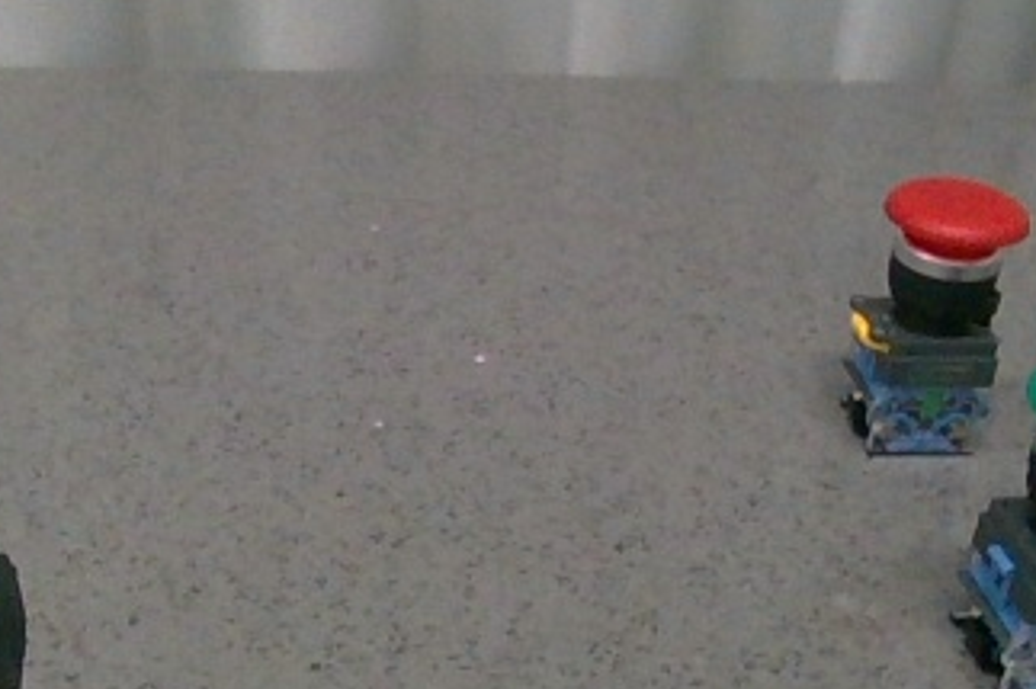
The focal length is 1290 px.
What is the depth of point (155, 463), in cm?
37.6
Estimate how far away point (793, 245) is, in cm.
50.7
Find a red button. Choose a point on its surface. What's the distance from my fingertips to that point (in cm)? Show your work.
Where the fingertips would meet: pixel (524, 586), depth ≈ 10.2 cm
Red button: pixel (960, 219), depth ≈ 34.7 cm
Forward = object depth - fingertip depth = 34.7 - 10.2 = 24.5 cm
Right of the fingertips ≈ 14.0 cm
Down from the fingertips ≈ -4.8 cm
Straight-line distance = sqrt(forward^2 + right^2 + down^2) = sqrt(24.5^2 + 14.0^2 + (-4.8)^2) = 28.6 cm
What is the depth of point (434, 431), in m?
0.392
